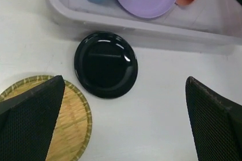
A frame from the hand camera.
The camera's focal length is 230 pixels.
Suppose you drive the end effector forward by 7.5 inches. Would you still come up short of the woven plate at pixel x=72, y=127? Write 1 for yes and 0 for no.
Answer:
0
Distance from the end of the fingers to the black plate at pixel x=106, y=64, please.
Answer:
~13.9 inches
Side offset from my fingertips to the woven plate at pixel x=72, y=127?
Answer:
left: 4.3 inches
